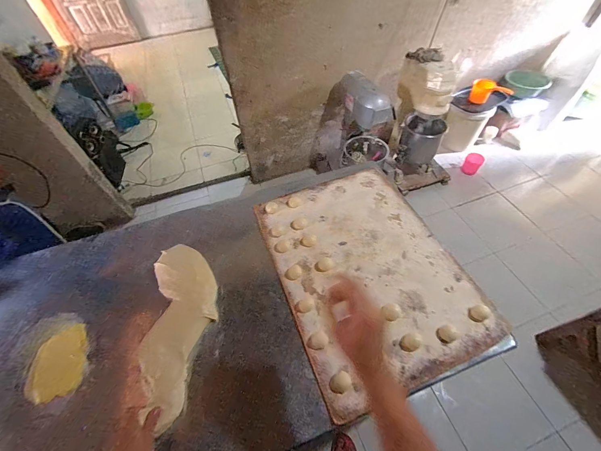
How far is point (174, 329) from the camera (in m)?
0.597
